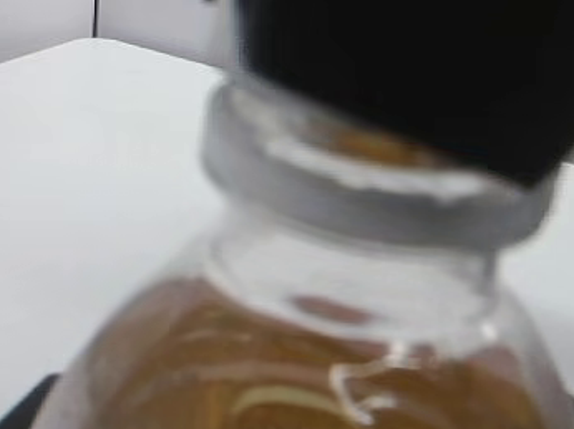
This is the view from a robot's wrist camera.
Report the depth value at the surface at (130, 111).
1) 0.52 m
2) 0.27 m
1)
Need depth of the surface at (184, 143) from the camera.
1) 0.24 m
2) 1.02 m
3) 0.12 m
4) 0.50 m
4)
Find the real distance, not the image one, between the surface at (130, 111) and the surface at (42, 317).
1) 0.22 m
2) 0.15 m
1)
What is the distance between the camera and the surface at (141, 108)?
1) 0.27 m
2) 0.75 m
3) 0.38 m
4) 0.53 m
4)
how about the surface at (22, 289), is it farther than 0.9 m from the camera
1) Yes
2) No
2)
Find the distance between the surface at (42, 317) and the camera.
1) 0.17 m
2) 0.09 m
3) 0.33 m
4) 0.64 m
3)
